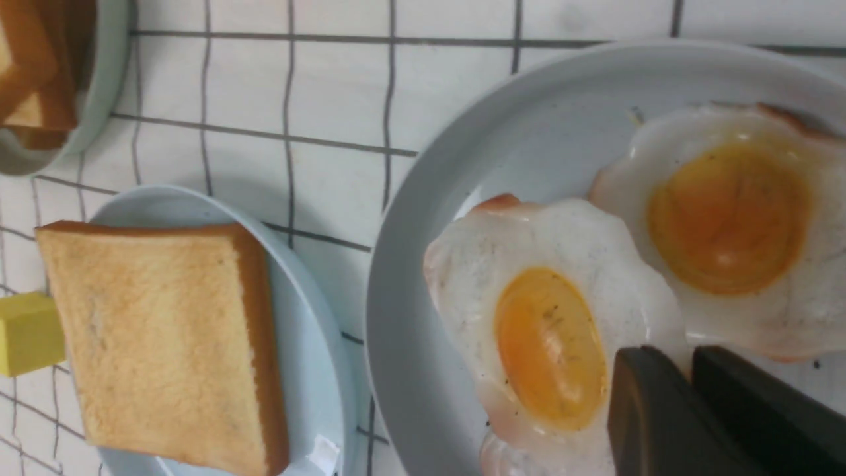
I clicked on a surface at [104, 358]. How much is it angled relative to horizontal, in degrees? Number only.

6

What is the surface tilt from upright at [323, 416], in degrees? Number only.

90

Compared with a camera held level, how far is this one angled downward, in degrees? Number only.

57

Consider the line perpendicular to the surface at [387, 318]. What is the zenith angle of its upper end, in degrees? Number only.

57

